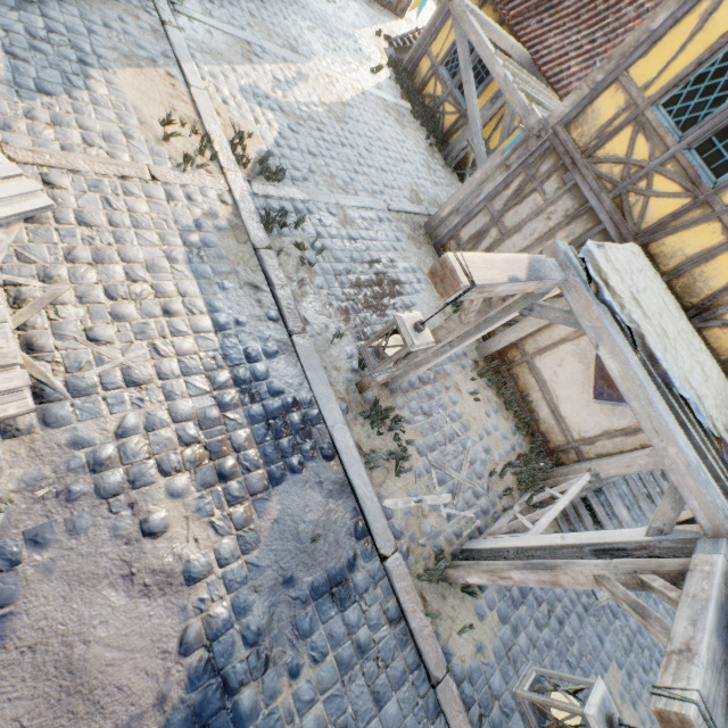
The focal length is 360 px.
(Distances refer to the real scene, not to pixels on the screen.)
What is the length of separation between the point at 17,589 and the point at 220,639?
1.62 m

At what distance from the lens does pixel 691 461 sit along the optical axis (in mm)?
3080

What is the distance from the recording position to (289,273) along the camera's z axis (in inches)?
218

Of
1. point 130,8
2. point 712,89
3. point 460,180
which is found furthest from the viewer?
point 460,180

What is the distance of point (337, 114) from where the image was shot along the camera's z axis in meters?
8.33

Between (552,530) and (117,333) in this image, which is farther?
(552,530)

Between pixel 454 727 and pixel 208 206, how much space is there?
7173 mm

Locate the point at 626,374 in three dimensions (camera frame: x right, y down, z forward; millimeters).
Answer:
(2371, 98, 3291)

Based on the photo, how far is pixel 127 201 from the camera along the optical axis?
14.9 ft

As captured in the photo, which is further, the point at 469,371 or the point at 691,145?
the point at 469,371

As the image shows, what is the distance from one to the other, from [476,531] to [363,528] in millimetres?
2020

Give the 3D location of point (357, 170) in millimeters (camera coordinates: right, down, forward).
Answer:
(-135, -4173, 7832)

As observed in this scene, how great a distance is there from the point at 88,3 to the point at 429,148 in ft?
25.7

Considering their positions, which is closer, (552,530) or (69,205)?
(69,205)

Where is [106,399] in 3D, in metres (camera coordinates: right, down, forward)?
(-2.52, 0.35, 3.55)

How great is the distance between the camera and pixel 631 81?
525cm

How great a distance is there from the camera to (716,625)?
2254 millimetres

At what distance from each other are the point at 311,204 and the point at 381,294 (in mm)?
2032

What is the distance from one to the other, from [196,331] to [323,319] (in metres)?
1.86

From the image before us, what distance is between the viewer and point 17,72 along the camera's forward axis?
14.6 ft

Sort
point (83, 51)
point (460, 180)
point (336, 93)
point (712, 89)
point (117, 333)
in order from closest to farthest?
point (117, 333) → point (712, 89) → point (83, 51) → point (336, 93) → point (460, 180)

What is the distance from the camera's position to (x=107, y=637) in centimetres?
290

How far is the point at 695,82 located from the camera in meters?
4.79
